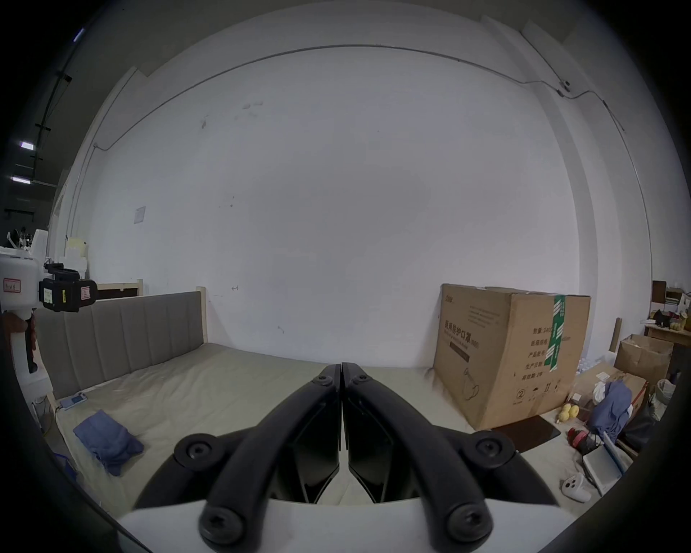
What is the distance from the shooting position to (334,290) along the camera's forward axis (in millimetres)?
1138

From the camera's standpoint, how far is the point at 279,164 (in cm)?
115.9

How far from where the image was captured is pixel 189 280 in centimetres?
122.2

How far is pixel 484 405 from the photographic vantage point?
49.6cm

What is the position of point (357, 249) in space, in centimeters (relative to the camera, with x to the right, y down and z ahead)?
(6.8, -15.2, 112.2)

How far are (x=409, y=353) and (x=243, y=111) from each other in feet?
7.162

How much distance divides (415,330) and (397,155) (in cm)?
105.2

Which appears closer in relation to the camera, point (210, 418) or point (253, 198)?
point (210, 418)

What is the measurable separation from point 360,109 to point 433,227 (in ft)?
3.169

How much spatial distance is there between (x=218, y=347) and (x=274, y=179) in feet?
3.772

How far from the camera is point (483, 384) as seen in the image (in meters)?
0.544

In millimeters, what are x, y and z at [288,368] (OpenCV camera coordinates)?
(-308, 489, 998)

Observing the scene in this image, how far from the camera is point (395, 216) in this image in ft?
3.603

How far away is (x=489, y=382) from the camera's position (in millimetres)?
511

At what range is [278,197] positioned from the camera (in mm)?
1160

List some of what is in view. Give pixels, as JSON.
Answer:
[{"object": "folded shirt", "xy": [108, 435]}]

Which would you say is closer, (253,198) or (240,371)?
(240,371)

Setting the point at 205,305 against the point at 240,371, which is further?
the point at 205,305
